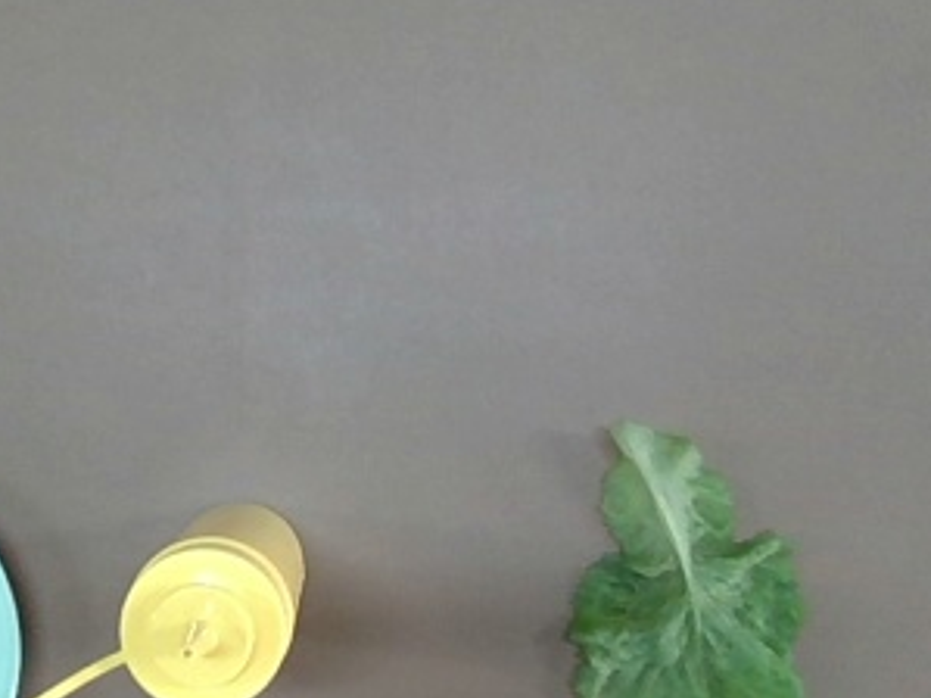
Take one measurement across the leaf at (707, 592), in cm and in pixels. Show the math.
Real size ~ 11.1 cm
Edges: (578, 588), (802, 595)
Apparent size = sqrt((802 - 578)**2 + (595 - 588)**2) = 224 px
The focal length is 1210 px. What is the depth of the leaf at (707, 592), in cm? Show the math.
Distance from the camera = focal length * real size / apparent size = 1210 * 11.1 / 224 = 60.0 cm
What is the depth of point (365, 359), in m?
0.60
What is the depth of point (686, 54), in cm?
59.8
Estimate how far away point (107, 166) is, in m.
0.60
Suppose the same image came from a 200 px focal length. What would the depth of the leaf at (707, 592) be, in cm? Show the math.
Distance from the camera = focal length * real size / apparent size = 200 * 11.1 / 224 = 9.9 cm
